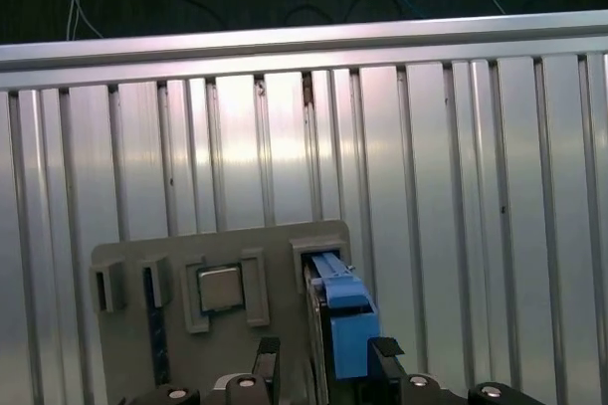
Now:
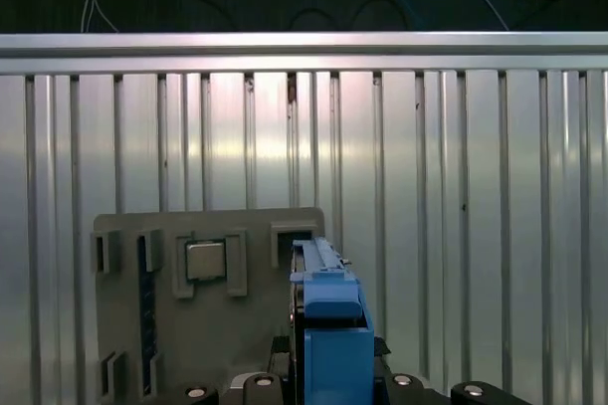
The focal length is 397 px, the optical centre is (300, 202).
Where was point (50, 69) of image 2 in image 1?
[36, 82]
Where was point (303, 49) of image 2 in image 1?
[317, 45]
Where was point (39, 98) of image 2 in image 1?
[25, 115]
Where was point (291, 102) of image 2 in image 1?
[307, 105]
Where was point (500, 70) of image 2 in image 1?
[535, 56]
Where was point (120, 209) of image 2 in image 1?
[124, 236]
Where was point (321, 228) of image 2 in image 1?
[348, 244]
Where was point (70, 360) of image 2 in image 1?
out of view
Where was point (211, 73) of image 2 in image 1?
[217, 77]
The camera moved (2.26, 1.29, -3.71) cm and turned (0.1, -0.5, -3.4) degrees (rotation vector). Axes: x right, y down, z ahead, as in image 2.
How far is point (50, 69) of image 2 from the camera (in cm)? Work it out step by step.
In image 1: (36, 82)
Lens distortion: small
Without the rotation = (36, 82) rotated by (-0.1, 0.5, 3.4) degrees = (49, 68)
Shift in x = 49 − 50 = -1 px, too small to triangulate
Estimated depth ≈ 35.8 cm
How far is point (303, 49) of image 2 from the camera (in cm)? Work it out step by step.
In image 1: (317, 45)
Lens distortion: small
Without the rotation = (317, 45) rotated by (-0.1, 0.5, 3.4) degrees = (330, 47)
Shift in x = 330 − 303 = 27 px
Pixels from centre = 330 − 300 = 30 px
Depth = (focal length × move right − pixels from centre × move ahead) ÷ shift = (397 × 2.26 − 30 × (-3.71)) ÷ 27 = (897.22 − (-111.3)) ÷ 27 = 1008.52 ÷ 27 = 37.4 cm
